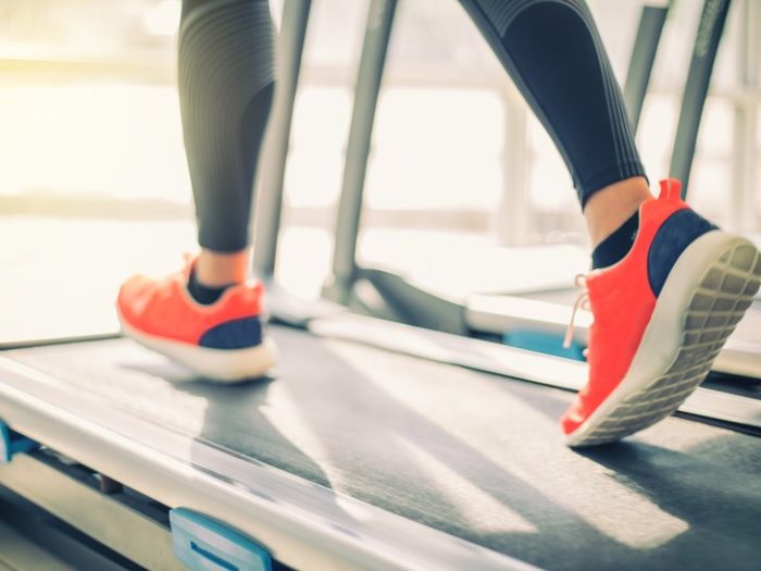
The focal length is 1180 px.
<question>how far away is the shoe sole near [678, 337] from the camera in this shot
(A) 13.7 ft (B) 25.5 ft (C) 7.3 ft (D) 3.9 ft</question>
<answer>(D) 3.9 ft</answer>
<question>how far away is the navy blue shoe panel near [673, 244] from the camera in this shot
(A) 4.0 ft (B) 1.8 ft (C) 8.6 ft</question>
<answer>(A) 4.0 ft</answer>
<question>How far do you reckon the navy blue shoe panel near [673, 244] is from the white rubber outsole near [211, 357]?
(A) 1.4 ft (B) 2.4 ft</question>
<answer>(B) 2.4 ft</answer>
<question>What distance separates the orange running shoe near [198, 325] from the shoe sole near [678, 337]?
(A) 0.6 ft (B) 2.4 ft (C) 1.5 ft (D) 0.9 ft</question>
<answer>(B) 2.4 ft</answer>
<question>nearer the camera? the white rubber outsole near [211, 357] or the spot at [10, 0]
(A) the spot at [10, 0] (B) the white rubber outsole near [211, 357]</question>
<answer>(B) the white rubber outsole near [211, 357]</answer>
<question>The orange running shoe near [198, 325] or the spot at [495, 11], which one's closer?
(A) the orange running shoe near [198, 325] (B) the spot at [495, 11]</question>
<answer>(B) the spot at [495, 11]</answer>
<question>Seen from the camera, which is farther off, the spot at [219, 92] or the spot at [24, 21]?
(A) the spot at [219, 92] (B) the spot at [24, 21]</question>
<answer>(B) the spot at [24, 21]</answer>
